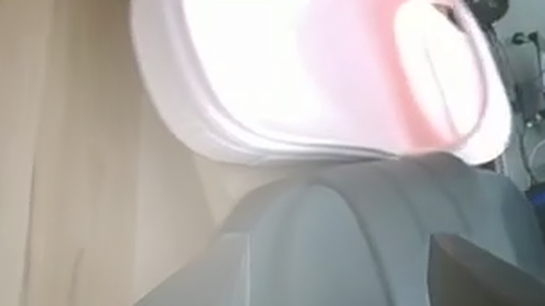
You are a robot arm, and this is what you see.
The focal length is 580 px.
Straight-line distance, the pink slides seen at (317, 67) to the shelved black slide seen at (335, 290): 9.5cm.
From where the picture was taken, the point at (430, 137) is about 27.9cm away.
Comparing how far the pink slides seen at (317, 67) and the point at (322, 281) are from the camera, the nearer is the point at (322, 281).
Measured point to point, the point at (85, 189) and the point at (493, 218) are 16.9cm apart.
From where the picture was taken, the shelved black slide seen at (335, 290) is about 19.1cm away.
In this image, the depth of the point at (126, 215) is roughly 23.7cm.
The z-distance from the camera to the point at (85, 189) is 22.7cm.
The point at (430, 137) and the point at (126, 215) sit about 14.5cm from each other.
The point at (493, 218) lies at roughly 24.8cm from the camera.
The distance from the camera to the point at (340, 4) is 26.5cm.
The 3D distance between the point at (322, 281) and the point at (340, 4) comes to 13.3cm.
